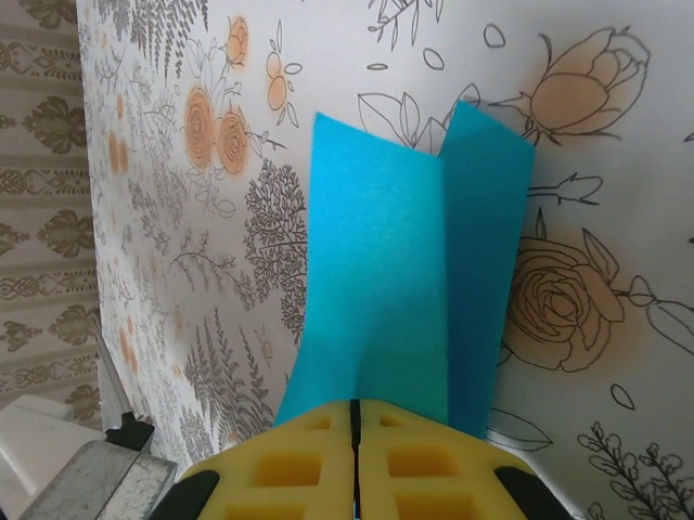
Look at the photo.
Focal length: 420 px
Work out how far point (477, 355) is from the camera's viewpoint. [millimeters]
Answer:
Approx. 87 mm
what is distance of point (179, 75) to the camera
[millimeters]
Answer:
Approx. 225 mm
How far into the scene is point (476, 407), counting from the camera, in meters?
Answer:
Approx. 0.090 m
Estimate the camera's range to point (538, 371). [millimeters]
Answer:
Approx. 86 mm
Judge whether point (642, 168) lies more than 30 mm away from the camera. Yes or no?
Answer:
Yes
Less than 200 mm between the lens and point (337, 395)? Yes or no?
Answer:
Yes
